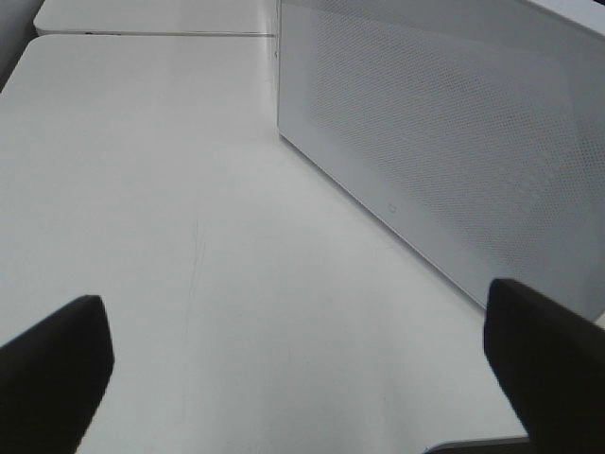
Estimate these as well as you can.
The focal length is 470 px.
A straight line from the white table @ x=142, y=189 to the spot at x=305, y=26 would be 9.2 inches long.
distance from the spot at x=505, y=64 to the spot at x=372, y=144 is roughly 5.8 inches
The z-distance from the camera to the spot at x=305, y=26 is 16.6 inches.
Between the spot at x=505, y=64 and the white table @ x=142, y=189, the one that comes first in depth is the spot at x=505, y=64.
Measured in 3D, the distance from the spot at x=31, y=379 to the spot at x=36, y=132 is 21.0 inches.
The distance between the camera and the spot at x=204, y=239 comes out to 17.6 inches.
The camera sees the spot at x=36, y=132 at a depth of 21.3 inches.
